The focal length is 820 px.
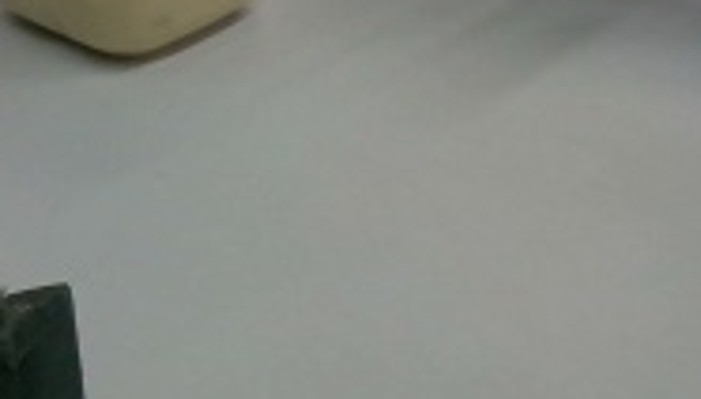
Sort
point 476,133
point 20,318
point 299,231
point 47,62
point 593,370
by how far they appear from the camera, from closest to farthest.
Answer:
1. point 20,318
2. point 593,370
3. point 299,231
4. point 476,133
5. point 47,62

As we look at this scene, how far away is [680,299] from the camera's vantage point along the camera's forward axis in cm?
22.3

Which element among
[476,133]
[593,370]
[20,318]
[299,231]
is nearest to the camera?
[20,318]

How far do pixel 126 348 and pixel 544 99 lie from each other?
0.18 meters

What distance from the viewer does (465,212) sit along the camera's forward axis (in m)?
0.25

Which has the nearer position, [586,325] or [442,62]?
[586,325]

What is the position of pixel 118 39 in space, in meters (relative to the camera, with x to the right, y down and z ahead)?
(-0.080, -0.055, 0.300)

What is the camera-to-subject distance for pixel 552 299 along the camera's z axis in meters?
0.22

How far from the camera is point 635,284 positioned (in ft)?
0.75

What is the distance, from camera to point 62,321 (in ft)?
0.28

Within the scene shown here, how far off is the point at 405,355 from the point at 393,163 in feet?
0.27

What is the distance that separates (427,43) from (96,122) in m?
0.13

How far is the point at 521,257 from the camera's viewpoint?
0.769ft

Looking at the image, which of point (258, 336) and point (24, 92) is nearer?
point (258, 336)

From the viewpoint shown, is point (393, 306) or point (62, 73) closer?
point (393, 306)

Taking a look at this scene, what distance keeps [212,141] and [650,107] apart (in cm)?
16.1

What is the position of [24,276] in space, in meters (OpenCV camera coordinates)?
(-0.085, 0.021, 0.221)

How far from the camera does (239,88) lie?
0.30 meters

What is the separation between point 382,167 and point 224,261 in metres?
0.07

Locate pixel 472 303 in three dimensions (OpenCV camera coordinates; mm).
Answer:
(33, 28, 219)

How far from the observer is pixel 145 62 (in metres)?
0.31

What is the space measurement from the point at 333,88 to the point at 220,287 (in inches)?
4.32

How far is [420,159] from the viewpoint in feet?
0.89
